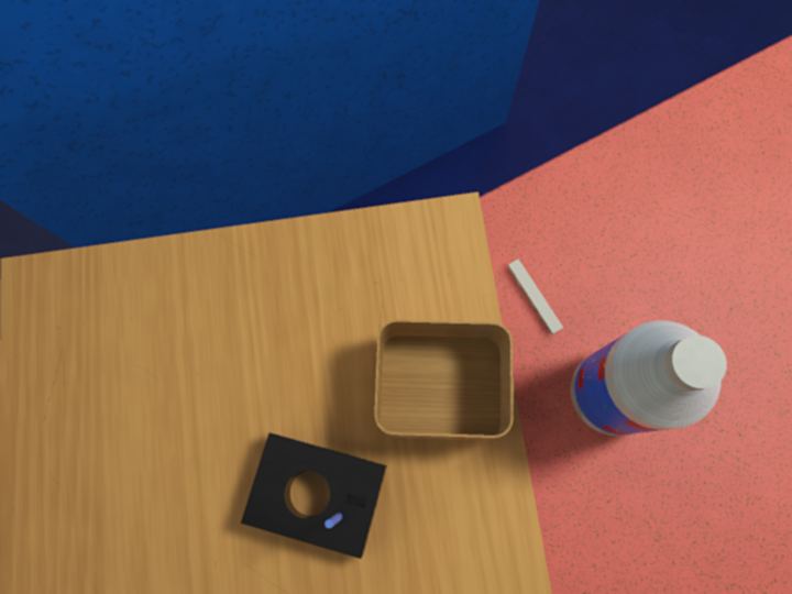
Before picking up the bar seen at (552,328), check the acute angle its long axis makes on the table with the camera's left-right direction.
60 degrees
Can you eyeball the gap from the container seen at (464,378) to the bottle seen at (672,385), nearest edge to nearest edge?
5.5cm
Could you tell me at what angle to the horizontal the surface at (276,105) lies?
90 degrees
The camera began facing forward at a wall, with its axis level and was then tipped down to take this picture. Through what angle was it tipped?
76 degrees
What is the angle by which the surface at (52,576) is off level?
0 degrees
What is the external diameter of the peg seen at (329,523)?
0.5cm
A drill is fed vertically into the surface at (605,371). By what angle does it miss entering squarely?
90 degrees
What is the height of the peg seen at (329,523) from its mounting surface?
5.8cm
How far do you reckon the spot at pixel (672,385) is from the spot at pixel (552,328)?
15.5cm
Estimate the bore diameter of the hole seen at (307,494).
3.4cm
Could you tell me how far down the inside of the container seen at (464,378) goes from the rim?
5.6cm
